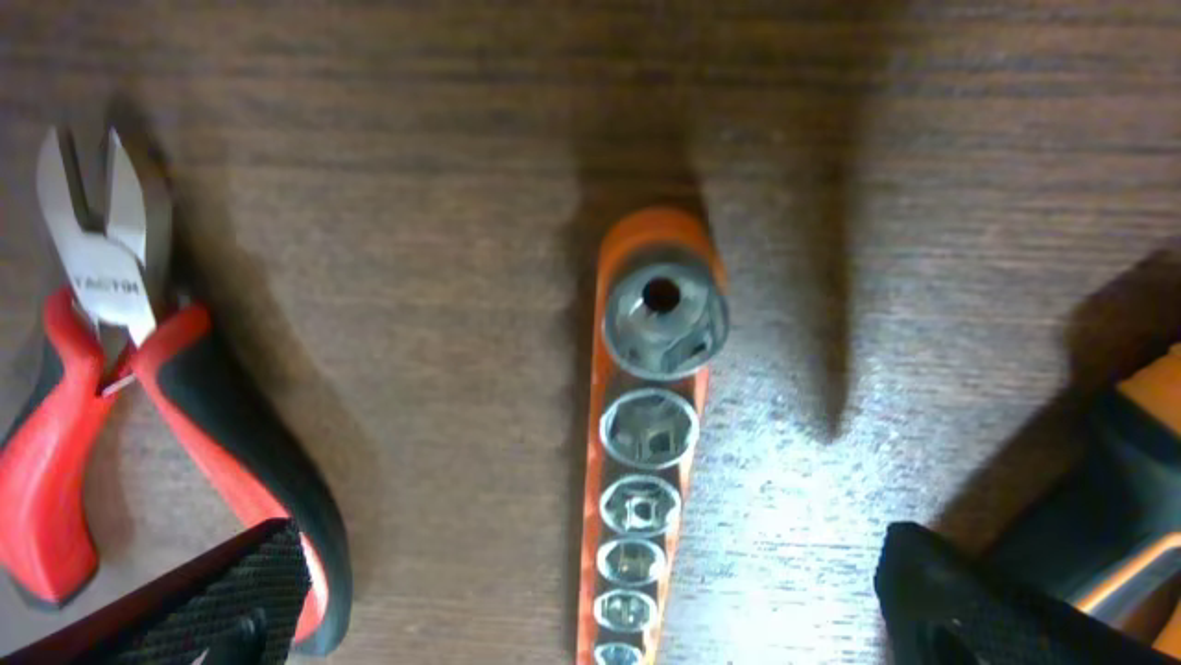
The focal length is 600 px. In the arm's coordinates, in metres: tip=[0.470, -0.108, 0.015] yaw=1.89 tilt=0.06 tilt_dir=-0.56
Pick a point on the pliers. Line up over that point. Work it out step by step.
Pliers: at (124, 338)
Spot straight below the gripper: (584, 538)
Gap right in the picture ≈ -0.076 m
Gap up in the picture ≈ 0.029 m
Picture right, in the arm's axes = (cos(yaw), sin(yaw)) = (cos(1.89), sin(1.89)) = (-0.314, 0.949)
Picture up, in the arm's axes = (-sin(yaw), cos(yaw)) = (-0.949, -0.314)
Move = gap right × picture right + gap up × picture up = -0.076 × (-0.314, 0.949) + 0.029 × (-0.949, -0.314) = (-0.004, -0.081) m
New position = tip + move = (0.470, -0.108) + (-0.004, -0.081) = (0.466, -0.189) m
Distance to move = √((-0.004)² + (-0.081)²) = 0.081 m
Already lined up (within 0.02 m)? 0.081 ≥ 0.02, so no
